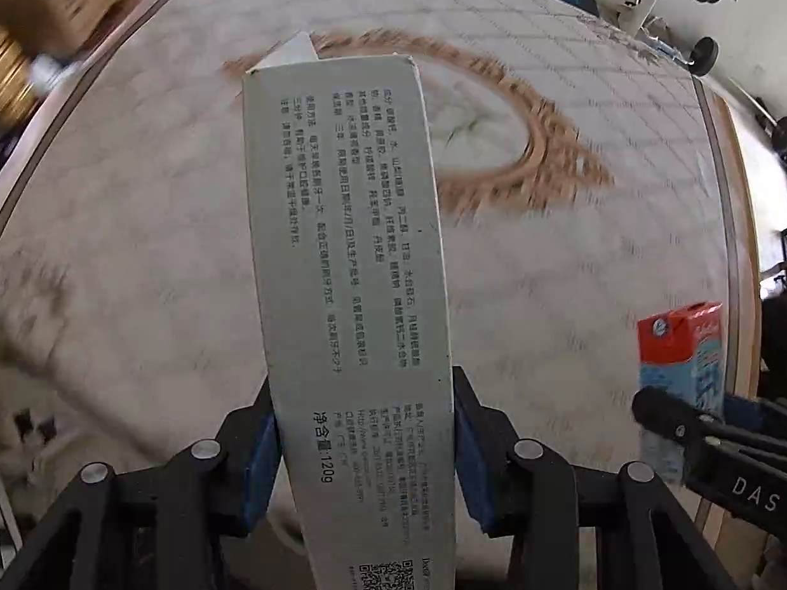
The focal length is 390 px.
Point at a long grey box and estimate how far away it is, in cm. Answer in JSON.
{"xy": [350, 299], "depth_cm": 9.6}
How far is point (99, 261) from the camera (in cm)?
30.4
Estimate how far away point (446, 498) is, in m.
0.097
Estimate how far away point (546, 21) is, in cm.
41.7
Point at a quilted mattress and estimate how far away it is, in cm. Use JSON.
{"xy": [553, 235], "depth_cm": 31.5}
